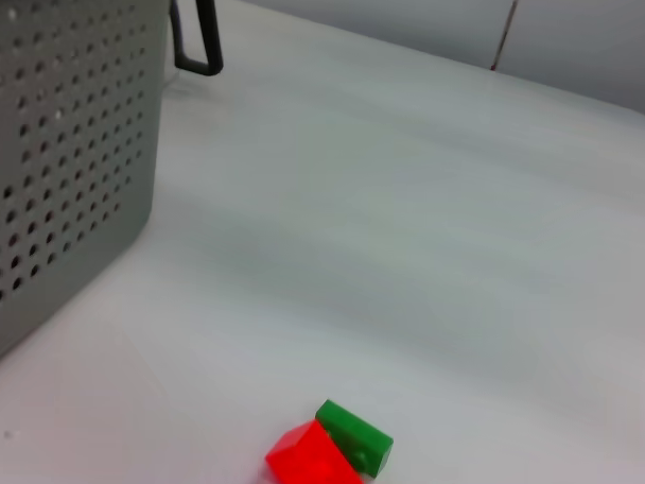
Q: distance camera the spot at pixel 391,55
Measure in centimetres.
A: The camera is 77.7 centimetres from the spot at pixel 391,55.
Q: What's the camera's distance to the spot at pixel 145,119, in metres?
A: It's about 0.312 metres away.
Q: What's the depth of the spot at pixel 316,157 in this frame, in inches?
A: Depth: 19.5 inches.
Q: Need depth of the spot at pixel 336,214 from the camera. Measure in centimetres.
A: Approximately 42.6 centimetres.
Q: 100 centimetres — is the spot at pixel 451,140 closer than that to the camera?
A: Yes.
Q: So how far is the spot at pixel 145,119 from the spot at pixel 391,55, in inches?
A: 20.5 inches or so.
